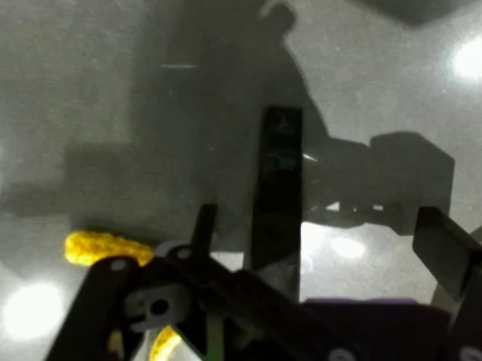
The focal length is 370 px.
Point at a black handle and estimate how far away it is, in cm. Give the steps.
Location: (278, 196)
Edge pixels: (253, 201), (302, 203)
Apparent size = sqrt((302 - 253)^2 + (203 - 201)^2) = 49 px
Physical size ≈ 2.1 cm
Distance = focal length * physical size / apparent size = 370 * 2.1 / 49 = 15.9 cm
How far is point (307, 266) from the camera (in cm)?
16.7
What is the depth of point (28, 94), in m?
0.14
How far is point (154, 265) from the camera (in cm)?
11.6
